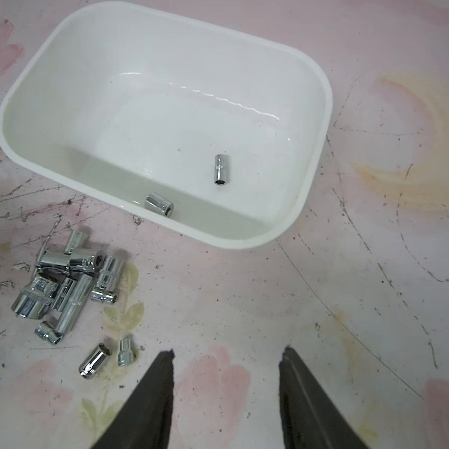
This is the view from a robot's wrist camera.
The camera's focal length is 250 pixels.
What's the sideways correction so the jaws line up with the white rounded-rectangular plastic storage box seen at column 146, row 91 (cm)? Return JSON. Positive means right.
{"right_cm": -8.7}
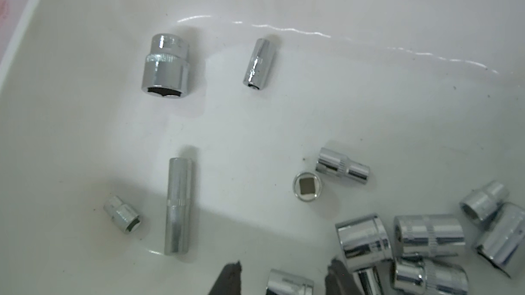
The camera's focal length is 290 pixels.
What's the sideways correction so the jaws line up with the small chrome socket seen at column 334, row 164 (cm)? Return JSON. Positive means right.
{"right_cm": 2.7}
